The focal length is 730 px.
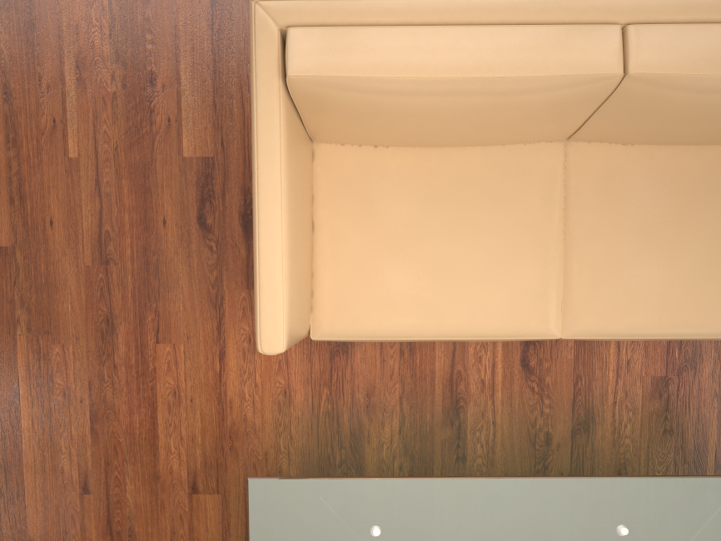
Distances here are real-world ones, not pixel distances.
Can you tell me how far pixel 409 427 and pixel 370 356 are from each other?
29cm

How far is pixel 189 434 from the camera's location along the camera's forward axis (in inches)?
102

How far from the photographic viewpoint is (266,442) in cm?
261

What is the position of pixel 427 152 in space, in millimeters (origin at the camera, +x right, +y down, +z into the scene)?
(196, -343, 2229)

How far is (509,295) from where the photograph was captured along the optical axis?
222 centimetres

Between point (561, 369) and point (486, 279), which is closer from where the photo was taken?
point (486, 279)

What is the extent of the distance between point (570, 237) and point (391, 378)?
0.80 metres

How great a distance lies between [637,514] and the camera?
6.86 feet

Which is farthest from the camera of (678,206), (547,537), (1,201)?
(1,201)

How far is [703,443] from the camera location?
267 centimetres

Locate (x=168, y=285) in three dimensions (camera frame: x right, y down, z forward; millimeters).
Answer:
(-683, 54, 2600)

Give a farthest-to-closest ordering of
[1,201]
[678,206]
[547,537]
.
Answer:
[1,201] → [678,206] → [547,537]

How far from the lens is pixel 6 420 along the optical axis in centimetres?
258

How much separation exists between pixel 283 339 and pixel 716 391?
5.64 ft

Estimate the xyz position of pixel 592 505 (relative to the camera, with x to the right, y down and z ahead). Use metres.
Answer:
(0.67, 0.68, 2.09)

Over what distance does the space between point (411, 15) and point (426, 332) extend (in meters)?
0.88

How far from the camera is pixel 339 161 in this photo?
87.6 inches

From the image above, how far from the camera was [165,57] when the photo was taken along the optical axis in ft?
8.54

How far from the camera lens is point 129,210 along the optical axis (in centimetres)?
260

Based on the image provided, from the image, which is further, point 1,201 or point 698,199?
point 1,201

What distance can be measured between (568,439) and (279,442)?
1050 mm

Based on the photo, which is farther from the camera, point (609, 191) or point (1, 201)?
point (1, 201)

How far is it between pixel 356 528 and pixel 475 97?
1214 millimetres
